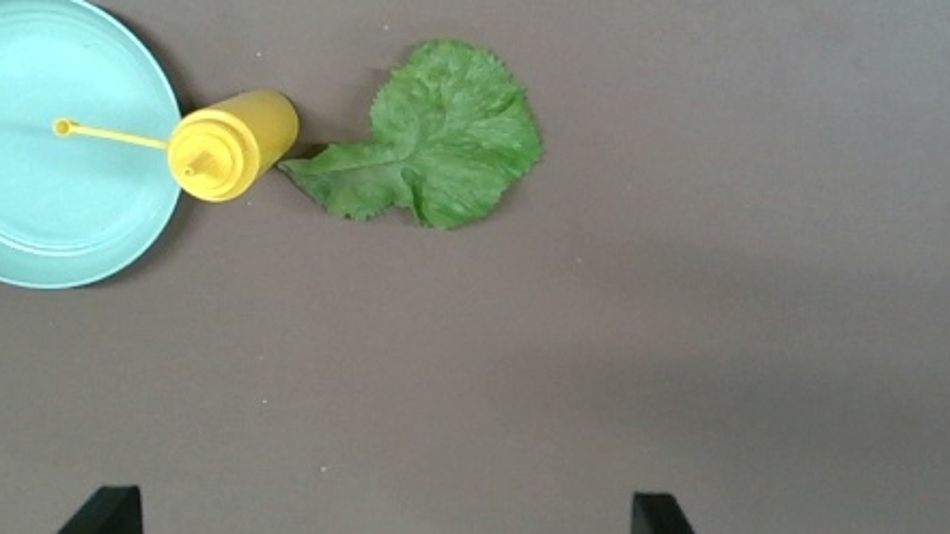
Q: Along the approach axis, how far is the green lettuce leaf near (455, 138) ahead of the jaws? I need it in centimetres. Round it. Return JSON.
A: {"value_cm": 40}
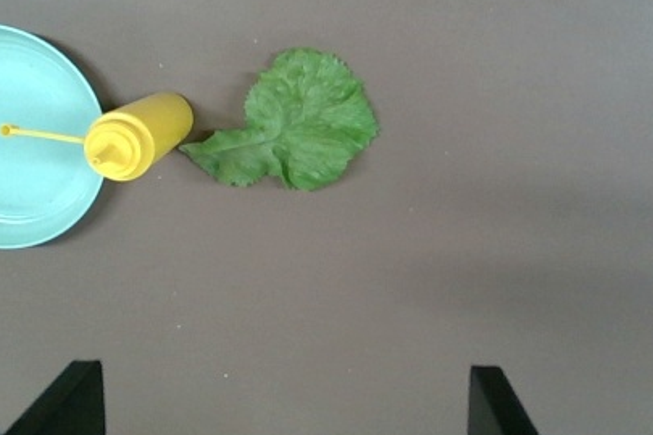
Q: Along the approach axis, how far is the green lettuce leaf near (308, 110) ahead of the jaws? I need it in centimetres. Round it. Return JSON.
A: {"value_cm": 39}
